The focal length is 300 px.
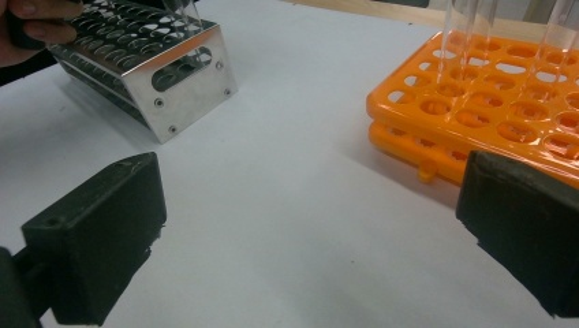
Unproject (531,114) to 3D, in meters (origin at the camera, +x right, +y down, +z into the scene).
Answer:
(0.144, -0.029, 0.174)

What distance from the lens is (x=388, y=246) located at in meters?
0.179

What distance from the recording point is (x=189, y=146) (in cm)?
27.2

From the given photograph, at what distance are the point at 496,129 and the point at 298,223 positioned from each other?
13.0cm

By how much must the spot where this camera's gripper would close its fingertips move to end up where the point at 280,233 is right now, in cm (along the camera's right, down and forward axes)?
(-1.4, 3.9, 8.4)

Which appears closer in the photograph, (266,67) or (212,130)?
(212,130)

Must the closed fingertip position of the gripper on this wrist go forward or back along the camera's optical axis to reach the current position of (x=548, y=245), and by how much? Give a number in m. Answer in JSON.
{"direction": "back", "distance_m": 0.049}

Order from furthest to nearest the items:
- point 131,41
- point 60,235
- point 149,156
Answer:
1. point 131,41
2. point 149,156
3. point 60,235

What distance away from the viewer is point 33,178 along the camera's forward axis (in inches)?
10.72

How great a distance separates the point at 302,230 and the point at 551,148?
5.69 inches

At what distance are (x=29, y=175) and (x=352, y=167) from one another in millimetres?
296

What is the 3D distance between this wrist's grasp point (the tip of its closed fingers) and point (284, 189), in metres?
0.111

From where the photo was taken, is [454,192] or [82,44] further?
[82,44]

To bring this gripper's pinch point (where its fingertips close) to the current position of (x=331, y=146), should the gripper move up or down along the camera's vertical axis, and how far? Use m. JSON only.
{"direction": "up", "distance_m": 0.021}

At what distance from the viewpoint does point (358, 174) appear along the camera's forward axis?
8.73 inches

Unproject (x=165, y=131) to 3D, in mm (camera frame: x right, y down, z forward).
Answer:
(-115, -30, 277)

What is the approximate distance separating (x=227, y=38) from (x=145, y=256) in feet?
1.338

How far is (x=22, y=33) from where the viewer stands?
0.837 ft

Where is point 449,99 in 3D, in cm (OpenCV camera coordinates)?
(10.2, -4.1, 18.8)

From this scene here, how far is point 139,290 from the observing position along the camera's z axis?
0.182 m

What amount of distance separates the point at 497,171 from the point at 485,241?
1.9 centimetres

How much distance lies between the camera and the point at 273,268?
0.591 ft

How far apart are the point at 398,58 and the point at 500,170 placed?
0.288 m

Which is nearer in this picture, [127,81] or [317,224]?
[317,224]

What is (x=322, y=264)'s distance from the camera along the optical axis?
17.8 centimetres

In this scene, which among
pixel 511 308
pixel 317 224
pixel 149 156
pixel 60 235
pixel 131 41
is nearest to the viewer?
pixel 60 235

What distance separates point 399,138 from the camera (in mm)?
205
